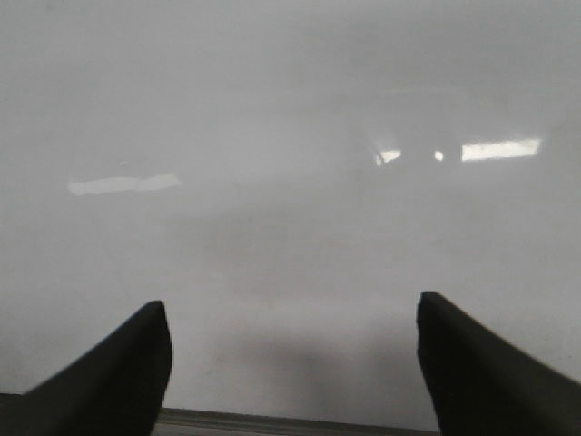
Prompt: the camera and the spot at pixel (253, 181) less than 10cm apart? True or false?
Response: False.

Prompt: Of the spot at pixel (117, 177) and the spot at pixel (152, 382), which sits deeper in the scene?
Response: spot at pixel (117, 177)

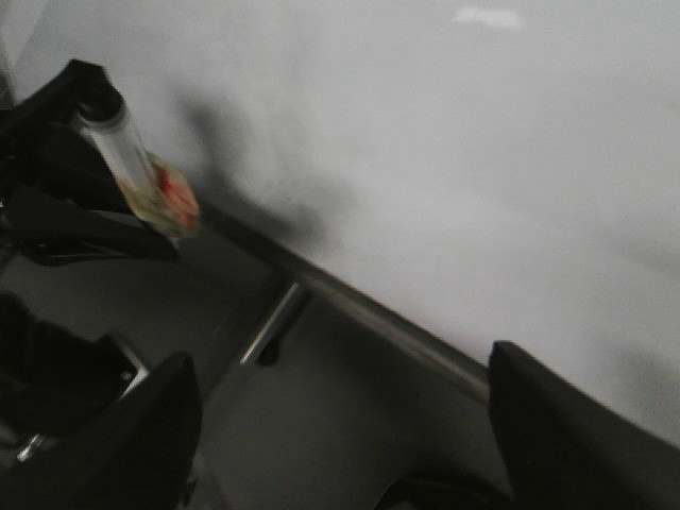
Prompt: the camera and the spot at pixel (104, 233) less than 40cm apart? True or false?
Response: True.

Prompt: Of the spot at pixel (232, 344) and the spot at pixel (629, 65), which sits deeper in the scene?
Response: spot at pixel (232, 344)

